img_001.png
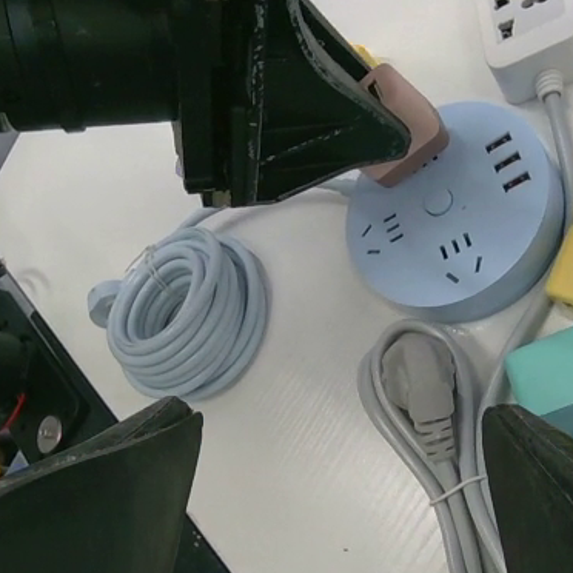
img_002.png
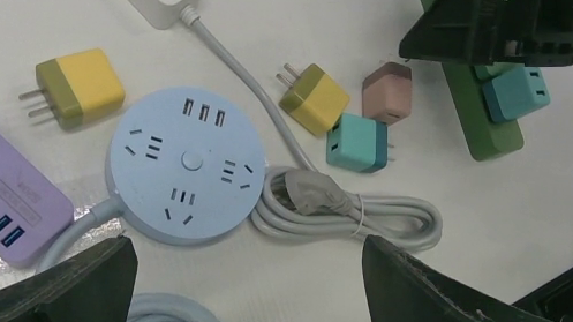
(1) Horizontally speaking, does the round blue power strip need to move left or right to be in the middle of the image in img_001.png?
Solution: Left.
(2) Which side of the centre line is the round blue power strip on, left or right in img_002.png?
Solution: Left.
